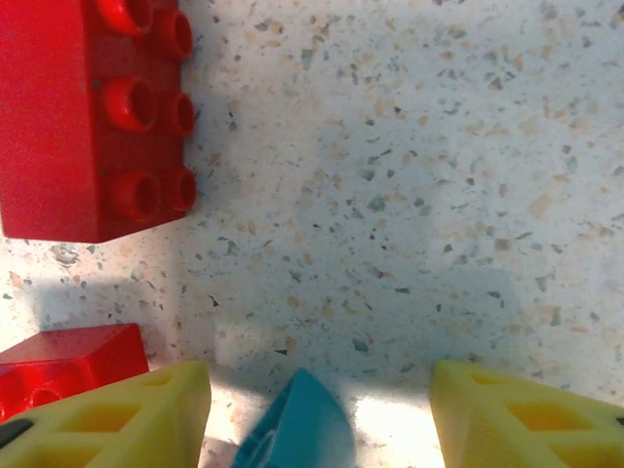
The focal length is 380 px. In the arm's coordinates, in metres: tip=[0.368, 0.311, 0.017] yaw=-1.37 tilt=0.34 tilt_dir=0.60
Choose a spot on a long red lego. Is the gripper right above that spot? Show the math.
Long red lego: pixel (96, 112)
Going straight down, the gripper lands at: (319, 379)
Offset right in the image ≈ -0.033 m
Offset up in the image ≈ 0.060 m
Image right, in the arm's axes = (cos(yaw), sin(yaw)) = (cos(-1.37), sin(-1.37)) = (0.199, -0.980)
Image up, in the arm's axes = (-sin(yaw), cos(yaw)) = (0.980, 0.199)
Move = offset right · image right + offset up · image up = -0.033 · (0.199, -0.980) + 0.060 · (0.980, 0.199) = (0.052, 0.044) m
New position = tip + move = (0.368, 0.311) + (0.052, 0.044) = (0.420, 0.355) m
Length of the move = √(0.052² + 0.044²) = 0.068 m
Lined up (within 0.02 m)? 0.068 ≥ 0.02, so no
